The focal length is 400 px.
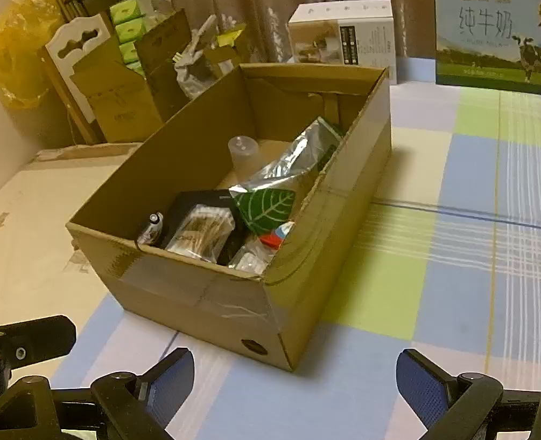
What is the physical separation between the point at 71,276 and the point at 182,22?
0.99m

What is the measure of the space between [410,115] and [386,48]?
138 mm

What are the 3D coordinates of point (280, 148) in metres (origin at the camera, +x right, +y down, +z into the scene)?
(0.014, -0.105, 0.587)

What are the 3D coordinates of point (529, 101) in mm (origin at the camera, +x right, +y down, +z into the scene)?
(448, -220, 576)

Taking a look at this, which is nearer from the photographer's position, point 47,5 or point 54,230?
point 54,230

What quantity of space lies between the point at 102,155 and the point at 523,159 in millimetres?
1300

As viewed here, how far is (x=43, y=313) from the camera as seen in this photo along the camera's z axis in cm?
84.3

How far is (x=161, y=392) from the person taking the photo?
0.10 metres

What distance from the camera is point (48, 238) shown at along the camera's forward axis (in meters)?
1.07

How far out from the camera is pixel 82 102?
51.74 inches

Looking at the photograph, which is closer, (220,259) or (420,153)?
(220,259)

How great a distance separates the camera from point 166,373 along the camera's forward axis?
101 millimetres

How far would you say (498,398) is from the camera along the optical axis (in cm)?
7.3

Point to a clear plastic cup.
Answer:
(246, 150)

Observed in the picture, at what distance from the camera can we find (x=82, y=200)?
116.3 centimetres

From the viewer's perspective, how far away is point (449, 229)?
0.41 metres

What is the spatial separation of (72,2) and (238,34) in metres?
0.93

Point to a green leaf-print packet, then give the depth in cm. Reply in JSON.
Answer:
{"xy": [267, 207], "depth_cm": 43.7}

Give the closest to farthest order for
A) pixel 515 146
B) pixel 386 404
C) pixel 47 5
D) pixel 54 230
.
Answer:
pixel 386 404, pixel 515 146, pixel 54 230, pixel 47 5

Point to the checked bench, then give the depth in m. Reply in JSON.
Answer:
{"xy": [539, 263], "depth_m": 0.350}
